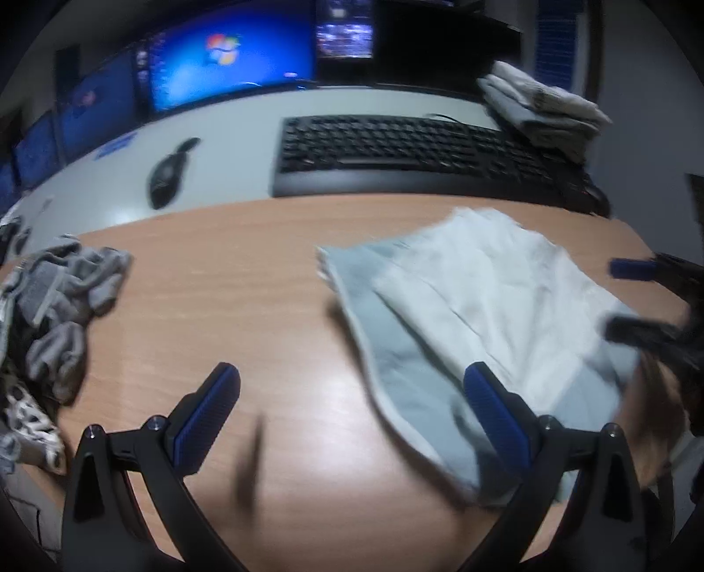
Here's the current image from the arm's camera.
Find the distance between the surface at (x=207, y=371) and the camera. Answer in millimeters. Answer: 155
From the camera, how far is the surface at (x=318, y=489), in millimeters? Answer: 109
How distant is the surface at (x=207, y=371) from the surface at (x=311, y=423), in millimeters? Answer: 79
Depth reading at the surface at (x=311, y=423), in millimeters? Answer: 134
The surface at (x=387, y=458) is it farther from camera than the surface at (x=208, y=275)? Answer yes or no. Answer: No.
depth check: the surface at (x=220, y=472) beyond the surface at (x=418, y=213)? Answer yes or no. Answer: No.
